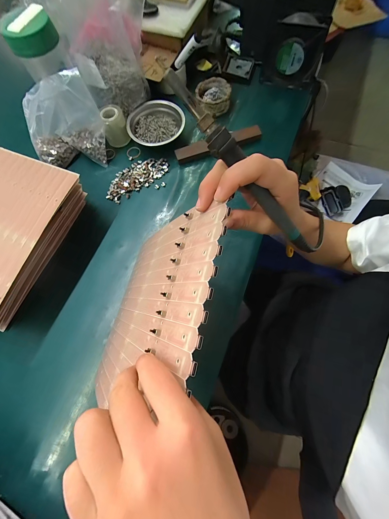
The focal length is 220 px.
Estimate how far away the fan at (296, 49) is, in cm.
48.6
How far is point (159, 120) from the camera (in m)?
0.488
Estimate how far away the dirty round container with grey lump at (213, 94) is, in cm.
53.3
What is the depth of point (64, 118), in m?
0.402
